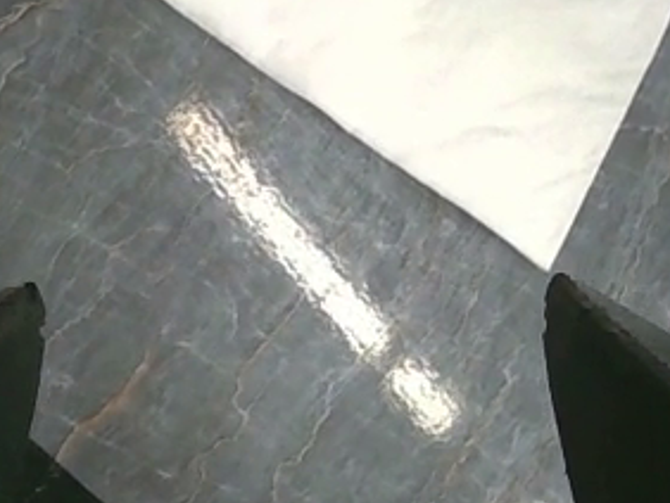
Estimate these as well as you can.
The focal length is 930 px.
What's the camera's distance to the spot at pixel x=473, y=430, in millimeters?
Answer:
about 367 millimeters
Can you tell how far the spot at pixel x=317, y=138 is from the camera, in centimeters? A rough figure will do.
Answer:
about 34 centimeters
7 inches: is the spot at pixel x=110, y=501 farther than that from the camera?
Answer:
yes
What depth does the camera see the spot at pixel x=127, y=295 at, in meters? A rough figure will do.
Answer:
about 0.31 meters
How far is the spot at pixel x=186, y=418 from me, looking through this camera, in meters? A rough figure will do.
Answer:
about 0.32 meters
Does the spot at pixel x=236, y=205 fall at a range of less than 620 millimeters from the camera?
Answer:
yes
